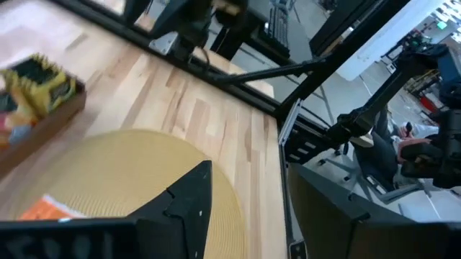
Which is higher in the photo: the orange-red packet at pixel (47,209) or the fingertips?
the fingertips
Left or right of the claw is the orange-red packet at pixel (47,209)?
left
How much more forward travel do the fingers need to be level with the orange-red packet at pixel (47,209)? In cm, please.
16.3
